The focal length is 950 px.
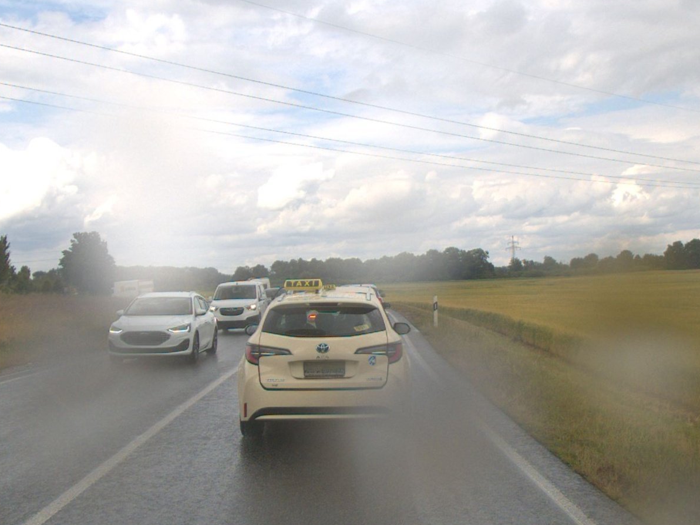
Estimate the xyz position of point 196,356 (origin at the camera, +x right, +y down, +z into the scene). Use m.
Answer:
(-3.28, 1.91, 20.20)

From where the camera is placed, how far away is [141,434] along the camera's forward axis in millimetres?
9729

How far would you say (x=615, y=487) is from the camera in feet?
24.1

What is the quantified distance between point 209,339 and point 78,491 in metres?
14.3

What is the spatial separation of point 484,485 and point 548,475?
0.61 meters

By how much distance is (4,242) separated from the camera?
2942 inches

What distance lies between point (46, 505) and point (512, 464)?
389cm

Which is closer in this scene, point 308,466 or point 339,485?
point 339,485

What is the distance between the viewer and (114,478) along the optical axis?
24.6 ft

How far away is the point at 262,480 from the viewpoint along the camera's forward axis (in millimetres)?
7640

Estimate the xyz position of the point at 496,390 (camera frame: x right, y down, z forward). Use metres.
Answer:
(2.10, 1.75, 13.59)

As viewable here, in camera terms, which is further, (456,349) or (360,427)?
(456,349)

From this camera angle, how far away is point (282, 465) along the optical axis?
8514mm

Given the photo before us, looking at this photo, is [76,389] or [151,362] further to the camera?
[151,362]

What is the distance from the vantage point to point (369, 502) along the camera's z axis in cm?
856

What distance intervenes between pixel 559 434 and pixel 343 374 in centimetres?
259

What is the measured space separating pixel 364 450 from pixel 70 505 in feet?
9.88

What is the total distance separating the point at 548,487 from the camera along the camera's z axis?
7.23 meters

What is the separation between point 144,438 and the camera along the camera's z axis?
382 inches

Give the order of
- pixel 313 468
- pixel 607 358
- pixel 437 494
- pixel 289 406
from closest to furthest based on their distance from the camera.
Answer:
pixel 437 494 < pixel 313 468 < pixel 289 406 < pixel 607 358

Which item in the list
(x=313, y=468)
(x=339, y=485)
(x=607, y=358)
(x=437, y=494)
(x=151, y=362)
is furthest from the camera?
(x=607, y=358)

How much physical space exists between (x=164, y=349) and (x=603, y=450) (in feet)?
41.4

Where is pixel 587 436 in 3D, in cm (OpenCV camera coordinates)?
(241, 168, 962)
